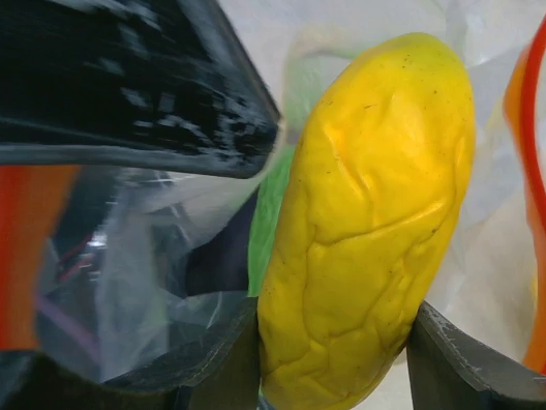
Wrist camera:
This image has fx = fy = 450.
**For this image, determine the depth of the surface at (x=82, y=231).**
About 0.323 metres.

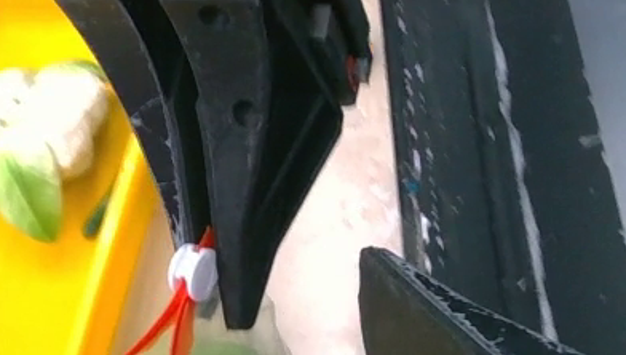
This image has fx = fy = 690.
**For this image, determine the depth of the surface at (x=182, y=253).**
About 0.206 metres.

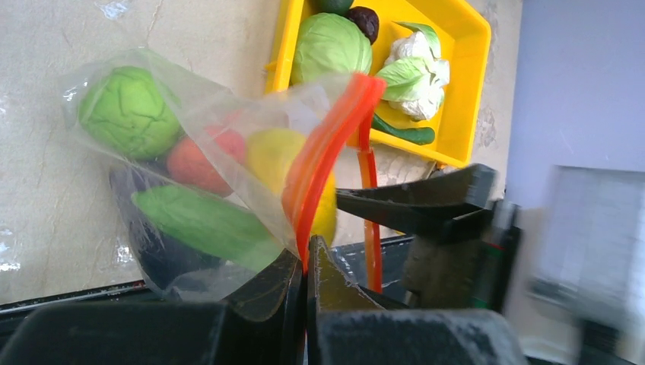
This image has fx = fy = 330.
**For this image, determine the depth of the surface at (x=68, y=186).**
About 0.277 metres.

